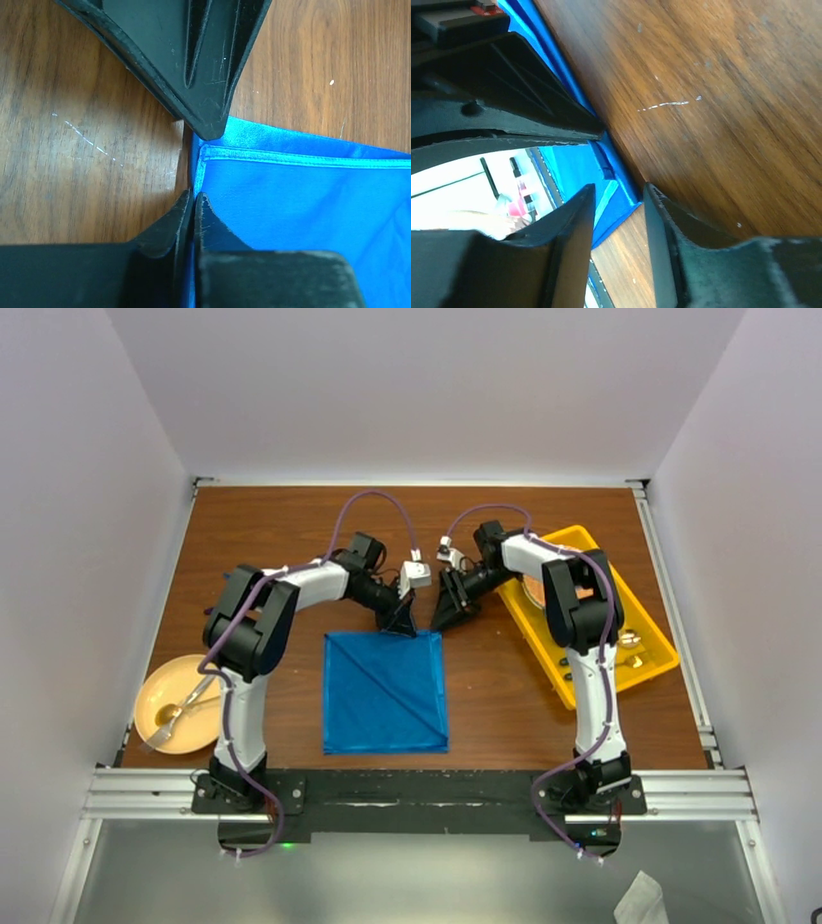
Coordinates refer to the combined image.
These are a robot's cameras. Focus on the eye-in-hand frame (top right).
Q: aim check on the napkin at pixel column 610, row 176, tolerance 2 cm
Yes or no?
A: Yes.
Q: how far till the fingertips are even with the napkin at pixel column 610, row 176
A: Something like 13 mm.
